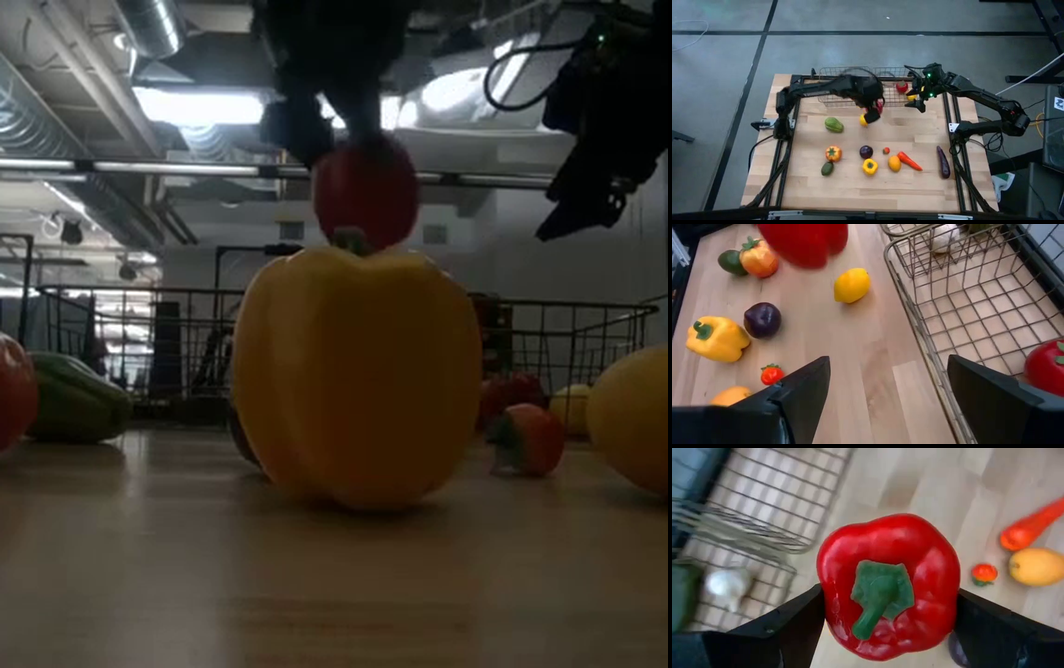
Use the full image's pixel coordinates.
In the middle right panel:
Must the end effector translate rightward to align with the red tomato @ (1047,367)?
yes

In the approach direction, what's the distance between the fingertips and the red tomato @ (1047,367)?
91 mm

